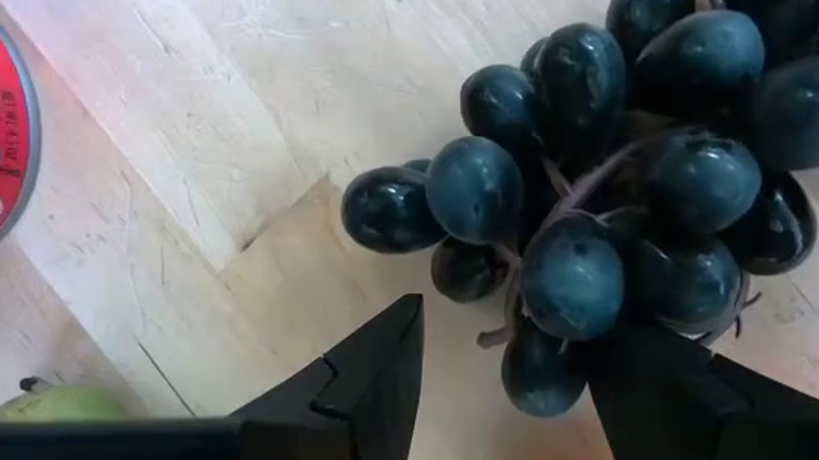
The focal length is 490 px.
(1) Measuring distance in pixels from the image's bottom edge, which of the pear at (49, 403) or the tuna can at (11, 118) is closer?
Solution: the pear
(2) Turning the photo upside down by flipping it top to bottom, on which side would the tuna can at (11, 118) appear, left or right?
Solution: left
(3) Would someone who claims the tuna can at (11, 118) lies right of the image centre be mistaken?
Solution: yes
